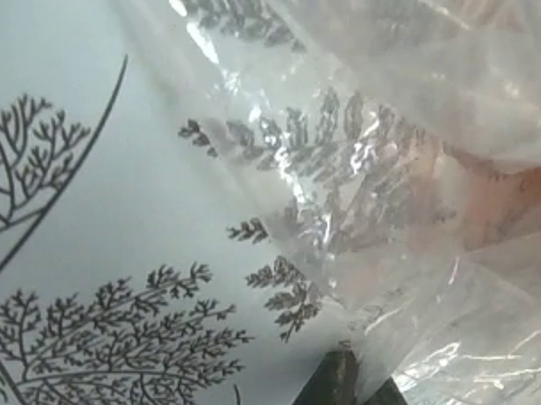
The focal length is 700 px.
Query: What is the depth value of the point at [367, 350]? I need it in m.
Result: Approximately 0.144 m.
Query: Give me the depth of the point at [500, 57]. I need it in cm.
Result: Approximately 10.6 cm.
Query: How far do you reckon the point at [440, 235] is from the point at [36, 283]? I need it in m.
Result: Approximately 0.072 m.
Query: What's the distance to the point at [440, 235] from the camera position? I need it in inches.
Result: Approximately 5.2 in.
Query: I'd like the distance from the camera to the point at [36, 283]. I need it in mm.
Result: Approximately 98 mm.
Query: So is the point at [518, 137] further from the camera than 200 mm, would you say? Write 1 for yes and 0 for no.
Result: 0
